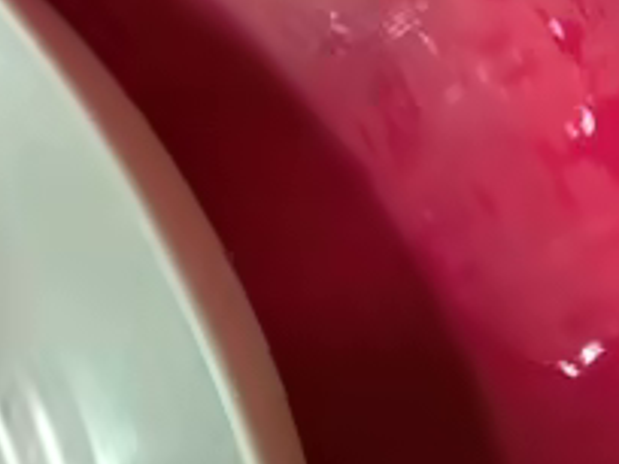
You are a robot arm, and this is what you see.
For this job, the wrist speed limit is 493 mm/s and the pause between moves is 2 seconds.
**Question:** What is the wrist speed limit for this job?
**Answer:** 493 mm/s

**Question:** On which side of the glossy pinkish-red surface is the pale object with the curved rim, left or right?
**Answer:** Left

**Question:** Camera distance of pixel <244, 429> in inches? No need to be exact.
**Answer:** 4 inches

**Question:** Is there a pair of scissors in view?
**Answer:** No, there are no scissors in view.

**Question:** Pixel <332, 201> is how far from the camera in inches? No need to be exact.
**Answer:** 4 inches

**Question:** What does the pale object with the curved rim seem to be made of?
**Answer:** It seems to be made of a smooth, hard material such as glazed ceramic or plastic.

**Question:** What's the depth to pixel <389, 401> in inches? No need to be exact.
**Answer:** 4 inches

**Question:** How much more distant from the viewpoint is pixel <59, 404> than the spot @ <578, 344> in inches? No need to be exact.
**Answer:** 1 inch

